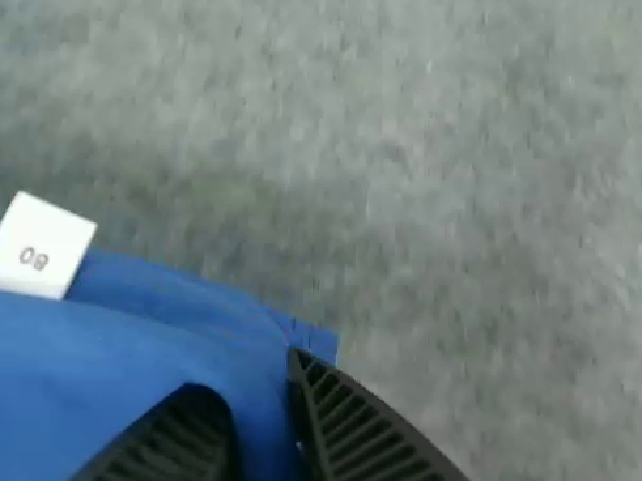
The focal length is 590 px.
Seen from the camera, the point at (332, 17) lies at a depth of 22.0 cm.
For the point at (422, 273) versus the point at (213, 443), closer to the camera is the point at (213, 443).
The distance between the lens and the point at (479, 396) is 20.1 cm.
Seen from the camera, the point at (395, 105) lies at a depth of 21.6 cm.
The point at (475, 468) sits 19.7 cm from the camera.
In this image, the depth of the point at (535, 269) is roughly 21.2 cm.
